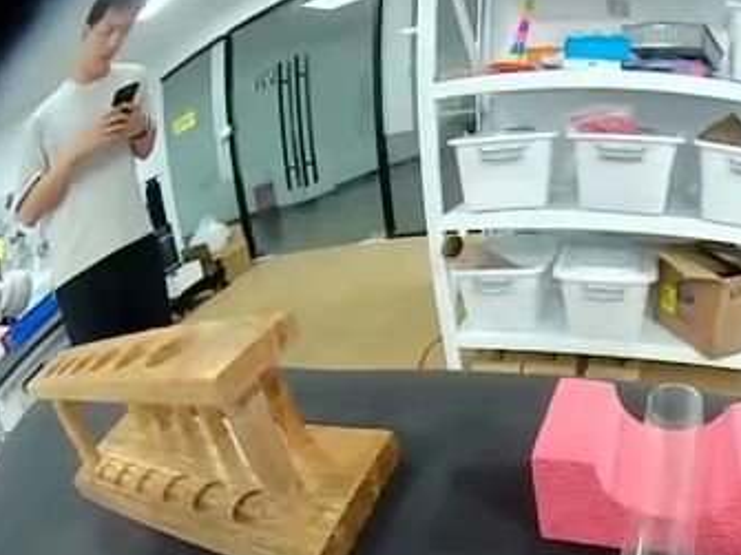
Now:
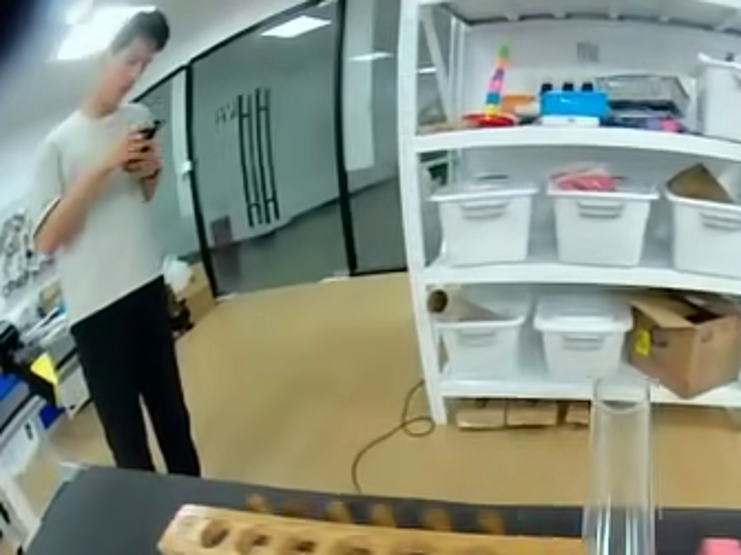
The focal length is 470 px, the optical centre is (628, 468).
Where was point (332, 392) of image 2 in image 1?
[354, 345]
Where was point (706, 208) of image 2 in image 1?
[735, 154]
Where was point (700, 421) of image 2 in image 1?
[728, 385]
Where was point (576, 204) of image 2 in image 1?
[596, 147]
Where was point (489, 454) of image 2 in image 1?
hidden
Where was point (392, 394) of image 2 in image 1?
[410, 348]
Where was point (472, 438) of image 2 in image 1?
hidden
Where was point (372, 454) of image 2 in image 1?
hidden
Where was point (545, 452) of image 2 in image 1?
hidden
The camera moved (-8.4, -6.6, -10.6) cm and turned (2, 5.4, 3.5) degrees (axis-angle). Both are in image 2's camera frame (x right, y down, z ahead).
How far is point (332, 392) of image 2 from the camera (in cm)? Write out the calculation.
Same point in image 1: (354, 345)
Lens distortion: too large to triangulate
Depth: about 175.1 cm
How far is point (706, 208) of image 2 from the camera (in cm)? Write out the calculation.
Same point in image 1: (735, 154)
Lens distortion: too large to triangulate
Depth: about 112.5 cm
